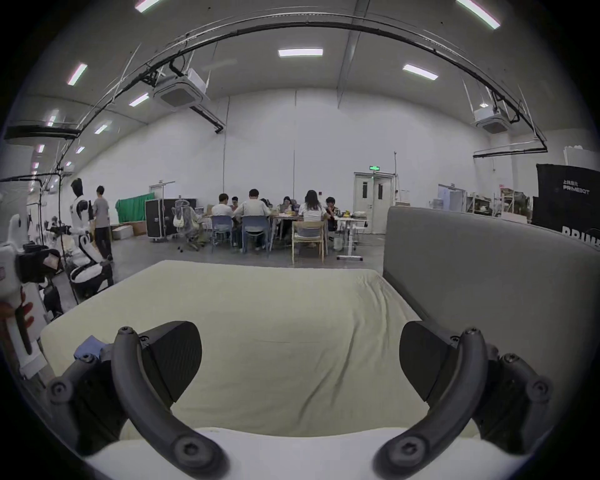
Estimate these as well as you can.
Query: Range to the spot at x=362, y=235?
Result: 19.9ft
Query: If you measured from the camera, would the spot at x=404, y=312 or the spot at x=411, y=188 be closer?
Result: The spot at x=404, y=312
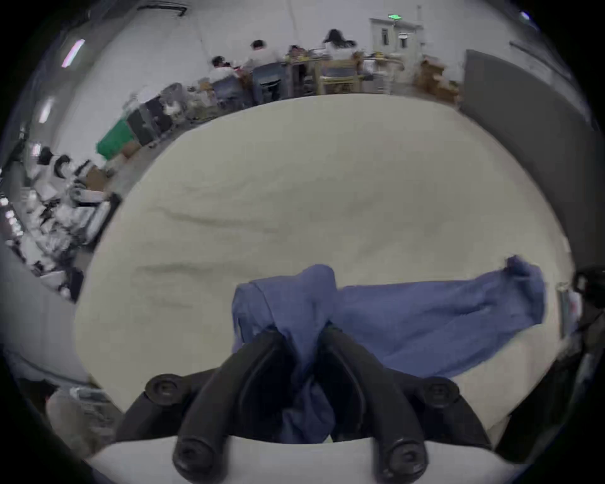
Query: Range to the spot at x=319, y=169?
Result: 1.4ft
Query: If you measured from the camera, would the spot at x=235, y=256 or the spot at x=163, y=176 be closer?
Result: The spot at x=235, y=256
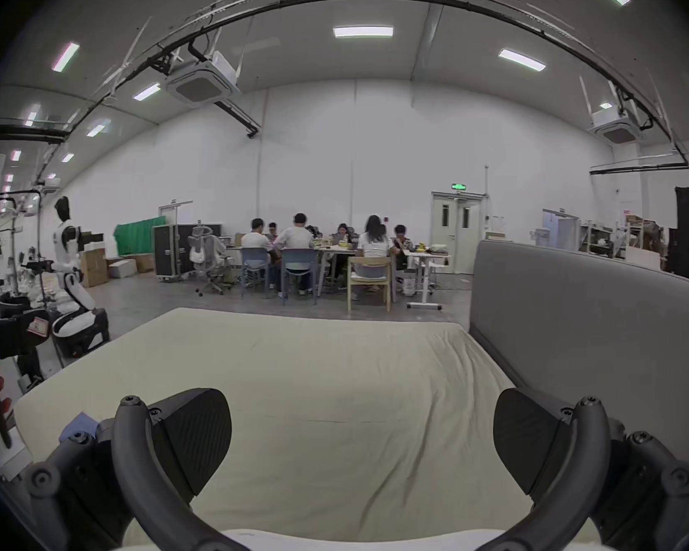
Query: Range to the spot at x=343, y=188?
Result: 19.2ft
Query: If you measured from the camera, would the spot at x=195, y=348 or the spot at x=539, y=158 be closer?
Result: The spot at x=195, y=348
